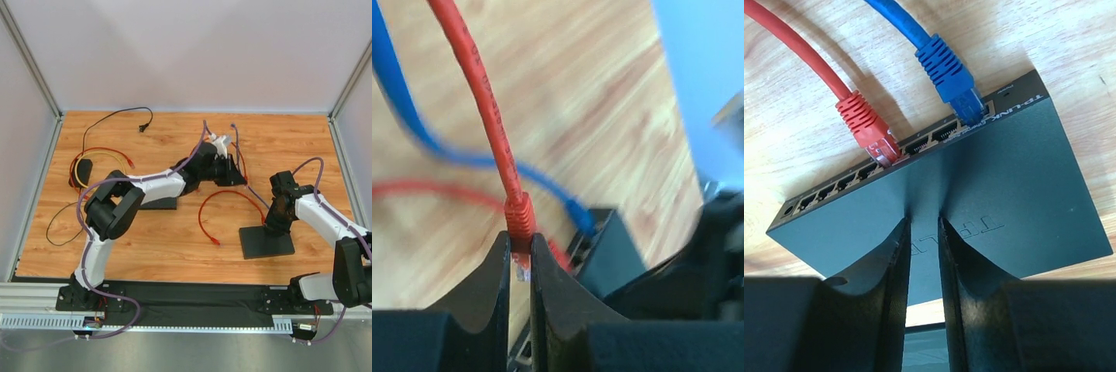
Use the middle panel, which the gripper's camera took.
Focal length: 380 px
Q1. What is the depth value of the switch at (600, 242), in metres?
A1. The switch at (600, 242) sits about 0.29 m away.

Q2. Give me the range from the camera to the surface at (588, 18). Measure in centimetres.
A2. 33 cm from the camera.

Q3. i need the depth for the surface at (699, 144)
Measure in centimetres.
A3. That's 58 cm.

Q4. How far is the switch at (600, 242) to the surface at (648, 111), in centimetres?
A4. Best guess: 19 cm.

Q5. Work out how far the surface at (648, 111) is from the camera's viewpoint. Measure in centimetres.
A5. The camera is 42 cm from the surface at (648, 111).

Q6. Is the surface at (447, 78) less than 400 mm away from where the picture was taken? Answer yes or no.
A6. Yes.

